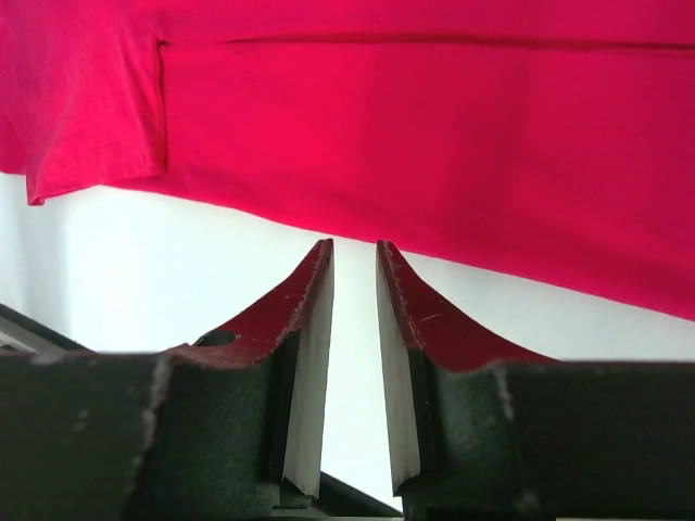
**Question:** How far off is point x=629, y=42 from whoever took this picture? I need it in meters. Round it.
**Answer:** 0.19 meters

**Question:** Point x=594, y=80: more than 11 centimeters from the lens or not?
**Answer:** yes

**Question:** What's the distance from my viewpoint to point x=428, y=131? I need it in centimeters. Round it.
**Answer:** 24 centimeters

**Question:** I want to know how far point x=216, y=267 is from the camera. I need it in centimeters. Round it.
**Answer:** 33 centimeters

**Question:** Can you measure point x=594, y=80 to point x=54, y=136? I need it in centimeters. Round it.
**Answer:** 44 centimeters

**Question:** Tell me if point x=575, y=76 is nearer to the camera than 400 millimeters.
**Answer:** yes

